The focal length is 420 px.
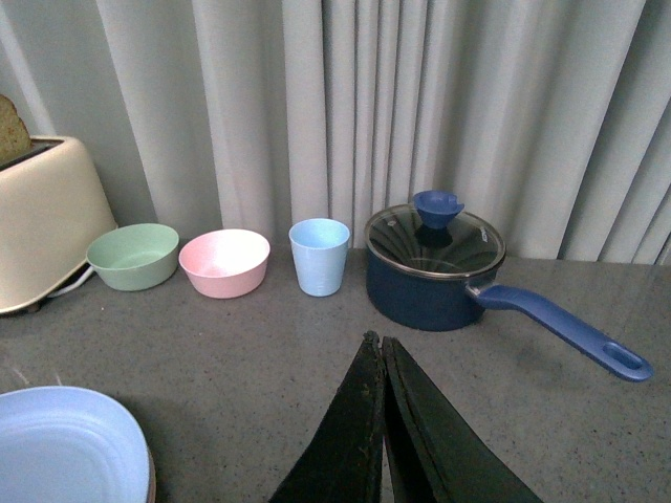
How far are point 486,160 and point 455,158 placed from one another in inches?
1.84

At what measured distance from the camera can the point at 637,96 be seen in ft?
1.628

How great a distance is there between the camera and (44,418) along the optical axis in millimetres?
359

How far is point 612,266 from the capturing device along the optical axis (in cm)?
62.4

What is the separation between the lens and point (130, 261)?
0.606 m

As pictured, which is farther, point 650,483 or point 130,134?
point 130,134

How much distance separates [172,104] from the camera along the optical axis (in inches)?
22.36

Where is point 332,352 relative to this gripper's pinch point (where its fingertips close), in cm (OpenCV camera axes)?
(-1.1, 8.4, 36.3)

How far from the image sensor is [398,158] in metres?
0.559

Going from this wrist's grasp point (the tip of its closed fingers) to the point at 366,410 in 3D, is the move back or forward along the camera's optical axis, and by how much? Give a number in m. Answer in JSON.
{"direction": "back", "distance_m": 0.028}

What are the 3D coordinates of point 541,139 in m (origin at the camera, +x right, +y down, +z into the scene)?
(0.282, -0.160, 0.569)

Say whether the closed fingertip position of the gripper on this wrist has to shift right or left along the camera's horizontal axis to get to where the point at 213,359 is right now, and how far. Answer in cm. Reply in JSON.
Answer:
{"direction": "left", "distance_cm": 14.1}

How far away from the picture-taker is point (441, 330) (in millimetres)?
492

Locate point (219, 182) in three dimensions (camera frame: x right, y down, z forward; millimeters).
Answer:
(-170, -107, 608)

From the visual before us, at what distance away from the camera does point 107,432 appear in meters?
0.345

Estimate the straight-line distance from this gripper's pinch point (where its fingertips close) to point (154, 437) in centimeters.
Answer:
34.9

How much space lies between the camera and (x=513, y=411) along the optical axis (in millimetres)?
398

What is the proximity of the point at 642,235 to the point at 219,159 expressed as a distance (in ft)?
2.023

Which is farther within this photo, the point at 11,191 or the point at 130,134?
the point at 130,134

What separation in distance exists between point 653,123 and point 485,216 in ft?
0.732

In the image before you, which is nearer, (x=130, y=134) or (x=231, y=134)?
(x=231, y=134)

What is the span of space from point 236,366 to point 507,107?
0.447 m

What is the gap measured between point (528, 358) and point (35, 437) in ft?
1.577

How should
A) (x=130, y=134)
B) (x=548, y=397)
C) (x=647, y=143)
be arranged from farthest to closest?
(x=130, y=134) → (x=647, y=143) → (x=548, y=397)

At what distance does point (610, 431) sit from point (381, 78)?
1.451 feet

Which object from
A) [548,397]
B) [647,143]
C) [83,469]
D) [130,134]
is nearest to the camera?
[83,469]

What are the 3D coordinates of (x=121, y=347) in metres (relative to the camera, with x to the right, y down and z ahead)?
(-0.242, 0.102, 0.467)
